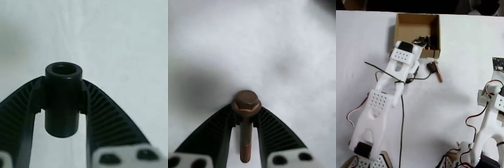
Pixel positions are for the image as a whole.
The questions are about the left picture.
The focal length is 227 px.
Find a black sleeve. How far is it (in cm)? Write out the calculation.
Position in the image: (63, 103)
Endpoints: (65, 62), (65, 137)
Apparent size = 137 - 62 = 75 px
Actual size ~ 4.4 cm
Distance = focal length * actual size / apparent size = 227 * 4.4 / 75 = 13.3 cm
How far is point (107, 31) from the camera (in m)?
0.18
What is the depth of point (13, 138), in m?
0.09
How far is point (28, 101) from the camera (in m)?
0.11
